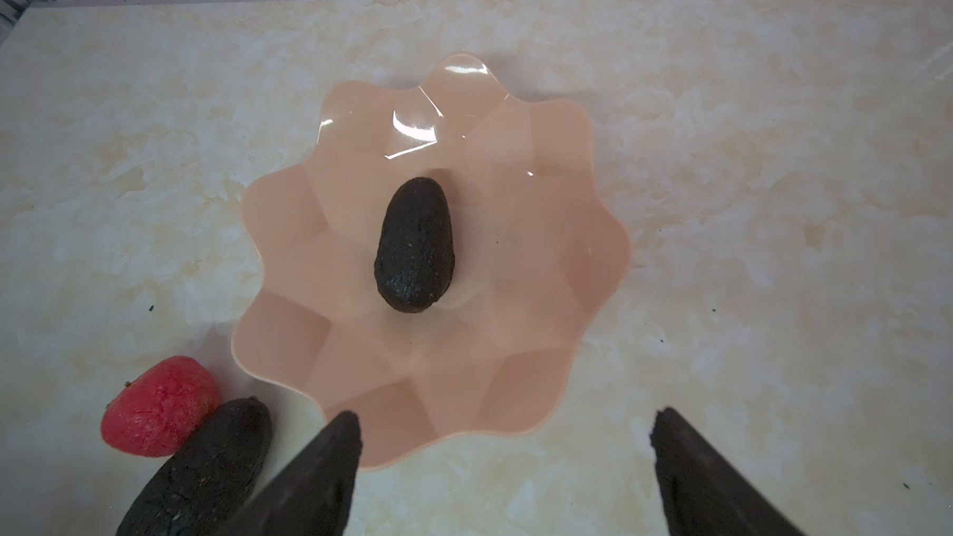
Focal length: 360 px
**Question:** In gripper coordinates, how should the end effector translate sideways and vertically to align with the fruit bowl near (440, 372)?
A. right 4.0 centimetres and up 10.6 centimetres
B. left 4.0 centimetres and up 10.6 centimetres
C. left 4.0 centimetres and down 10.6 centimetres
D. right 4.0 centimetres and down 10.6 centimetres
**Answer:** C

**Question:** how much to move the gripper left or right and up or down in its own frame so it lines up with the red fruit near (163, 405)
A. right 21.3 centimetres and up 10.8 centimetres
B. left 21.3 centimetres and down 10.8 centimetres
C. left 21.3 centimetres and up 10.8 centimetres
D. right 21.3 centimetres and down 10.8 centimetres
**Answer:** B

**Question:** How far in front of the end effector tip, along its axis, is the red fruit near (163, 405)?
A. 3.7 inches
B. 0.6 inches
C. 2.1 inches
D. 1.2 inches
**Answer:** A

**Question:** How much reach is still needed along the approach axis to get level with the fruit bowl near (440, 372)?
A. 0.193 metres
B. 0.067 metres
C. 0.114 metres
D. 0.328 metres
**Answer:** C

